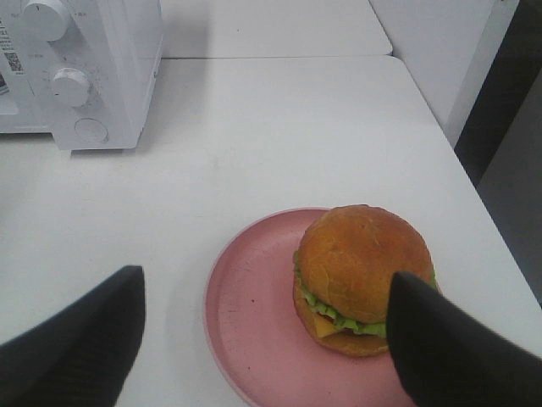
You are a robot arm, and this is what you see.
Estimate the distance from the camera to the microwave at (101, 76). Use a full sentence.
The camera depth at the microwave at (101, 76) is 44.0 centimeters.

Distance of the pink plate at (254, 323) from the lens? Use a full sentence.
Measured from the camera, the pink plate at (254, 323) is 36.8 centimeters away.

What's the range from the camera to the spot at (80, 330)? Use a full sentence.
From the lens, the spot at (80, 330) is about 8.1 centimeters away.

